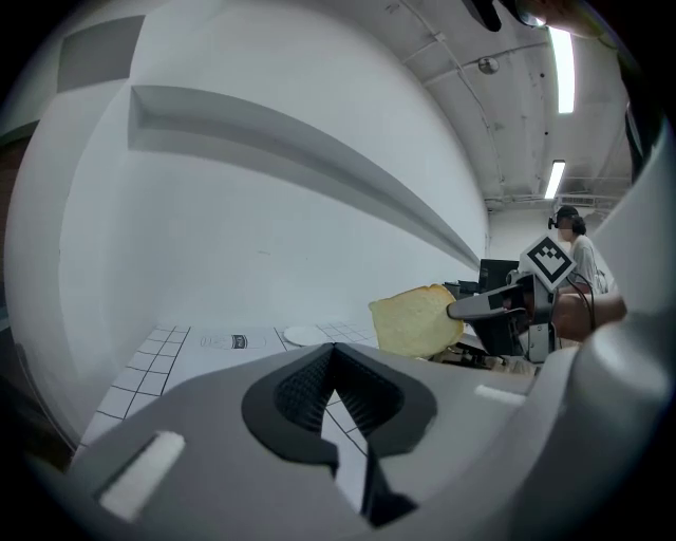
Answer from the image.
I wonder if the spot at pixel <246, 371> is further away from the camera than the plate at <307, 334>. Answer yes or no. no
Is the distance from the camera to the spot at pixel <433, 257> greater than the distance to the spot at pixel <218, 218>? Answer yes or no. yes
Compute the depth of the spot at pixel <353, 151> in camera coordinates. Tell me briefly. Its depth is about 53.2 centimeters.
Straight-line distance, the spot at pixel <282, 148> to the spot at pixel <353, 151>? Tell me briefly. Approximately 27.5 centimeters.
